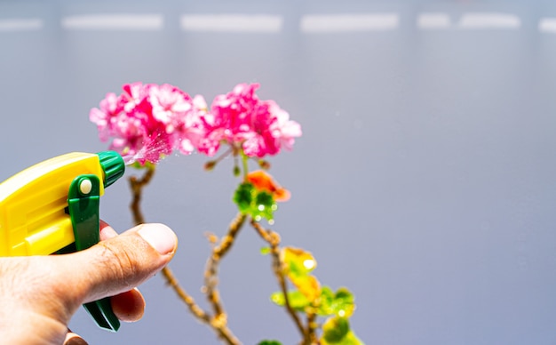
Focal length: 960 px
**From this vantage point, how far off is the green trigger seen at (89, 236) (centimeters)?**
49.8

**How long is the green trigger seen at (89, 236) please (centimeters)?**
8.0

